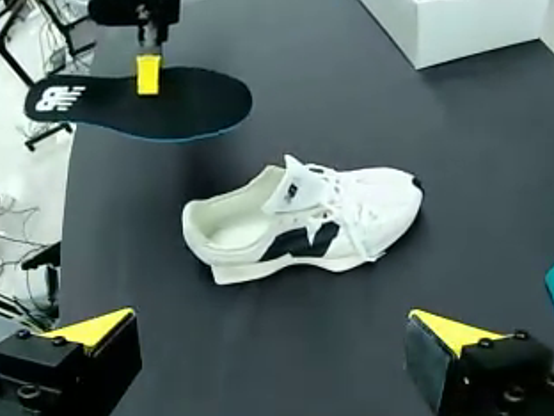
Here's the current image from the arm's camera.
* **camera depth of the point at column 533, row 63:** 538 millimeters.
* **the point at column 512, row 228 observed depth:** 425 millimeters.
* **the point at column 18, row 187 depth value:** 1855 millimeters.
* **distance camera to the point at column 158, row 22:** 366 millimeters.
